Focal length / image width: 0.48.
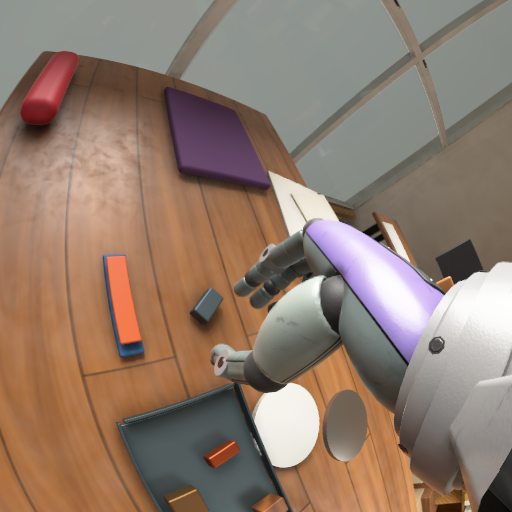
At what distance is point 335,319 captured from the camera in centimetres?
7.7

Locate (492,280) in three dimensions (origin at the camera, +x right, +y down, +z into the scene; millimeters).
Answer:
(51, 5, 36)

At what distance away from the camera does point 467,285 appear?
4.4 centimetres

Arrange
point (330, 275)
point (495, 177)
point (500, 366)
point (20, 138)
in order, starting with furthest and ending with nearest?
point (495, 177), point (20, 138), point (330, 275), point (500, 366)

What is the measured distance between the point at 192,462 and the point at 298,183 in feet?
2.389

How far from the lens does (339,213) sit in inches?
90.24

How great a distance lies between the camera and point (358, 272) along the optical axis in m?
0.075

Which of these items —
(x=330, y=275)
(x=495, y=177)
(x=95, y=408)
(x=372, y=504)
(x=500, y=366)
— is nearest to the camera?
(x=500, y=366)

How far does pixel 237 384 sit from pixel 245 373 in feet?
0.760

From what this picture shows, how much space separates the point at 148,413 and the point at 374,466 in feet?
1.787

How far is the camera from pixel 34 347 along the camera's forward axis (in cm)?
17.5

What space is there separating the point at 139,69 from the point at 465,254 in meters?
1.951

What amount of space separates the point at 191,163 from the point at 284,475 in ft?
1.844

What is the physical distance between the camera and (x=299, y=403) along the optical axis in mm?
349

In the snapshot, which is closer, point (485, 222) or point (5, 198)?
point (5, 198)

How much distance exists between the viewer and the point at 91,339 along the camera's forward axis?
22.5cm

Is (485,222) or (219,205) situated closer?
(219,205)

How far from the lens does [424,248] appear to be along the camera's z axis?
2.096m

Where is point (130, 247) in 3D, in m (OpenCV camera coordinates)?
(-0.172, -0.012, 0.309)

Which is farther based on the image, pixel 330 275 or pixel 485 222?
pixel 485 222

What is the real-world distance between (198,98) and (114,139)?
319 mm

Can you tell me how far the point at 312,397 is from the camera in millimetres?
384

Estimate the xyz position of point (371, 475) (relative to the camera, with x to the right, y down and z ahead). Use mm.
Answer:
(269, 511, 366)
